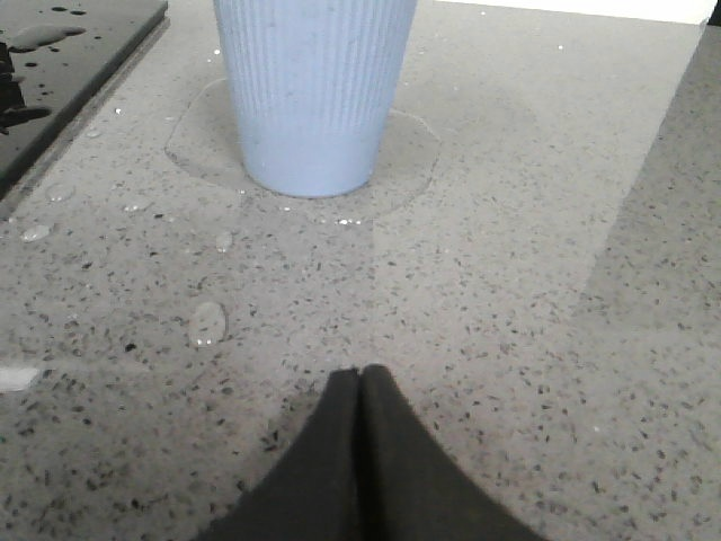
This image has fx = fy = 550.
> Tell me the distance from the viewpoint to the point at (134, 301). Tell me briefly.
The point at (134, 301) is at a depth of 178 millimetres.
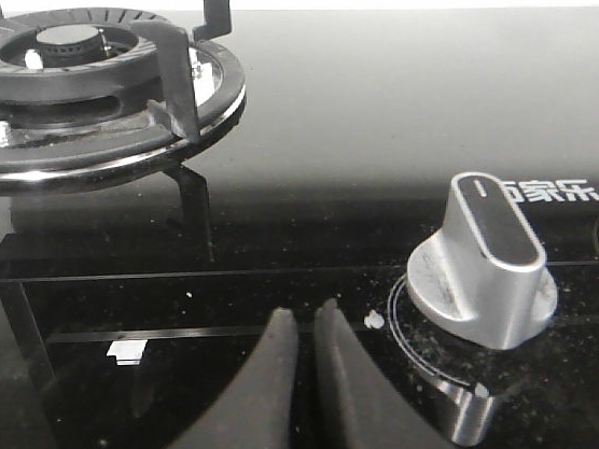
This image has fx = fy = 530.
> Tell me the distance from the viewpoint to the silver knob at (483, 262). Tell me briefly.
The silver knob at (483, 262) is at a depth of 132 millimetres.
